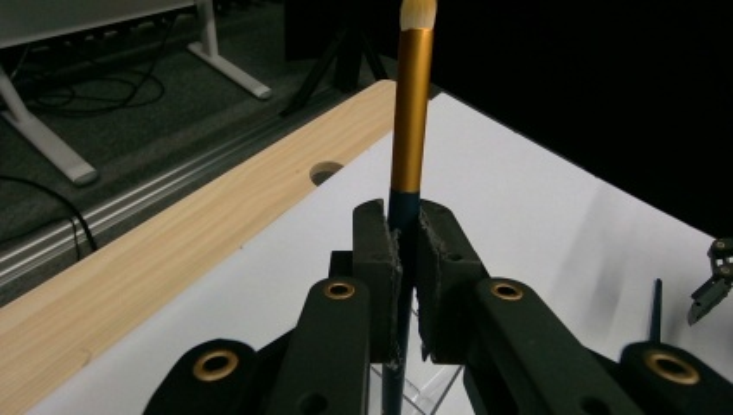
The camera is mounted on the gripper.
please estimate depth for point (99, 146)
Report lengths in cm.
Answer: It's 127.9 centimetres away.
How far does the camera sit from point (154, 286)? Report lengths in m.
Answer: 0.329 metres.
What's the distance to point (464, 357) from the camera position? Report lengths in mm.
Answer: That's 79 millimetres.
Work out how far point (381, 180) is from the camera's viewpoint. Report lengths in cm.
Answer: 43.3 centimetres from the camera.
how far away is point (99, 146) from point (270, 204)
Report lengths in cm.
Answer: Just about 121.0 centimetres.
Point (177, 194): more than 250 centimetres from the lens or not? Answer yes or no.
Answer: no
